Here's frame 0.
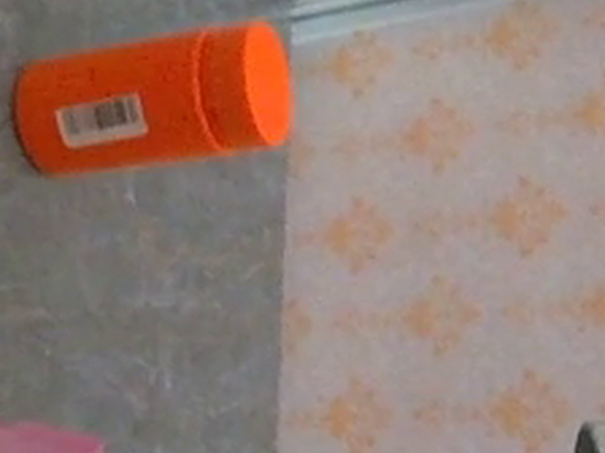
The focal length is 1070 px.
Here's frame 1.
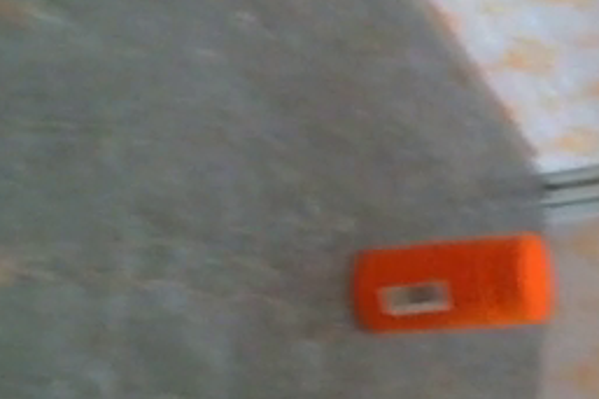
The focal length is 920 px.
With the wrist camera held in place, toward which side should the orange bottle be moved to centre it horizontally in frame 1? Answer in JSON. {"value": "left"}
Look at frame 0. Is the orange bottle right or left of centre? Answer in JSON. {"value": "left"}
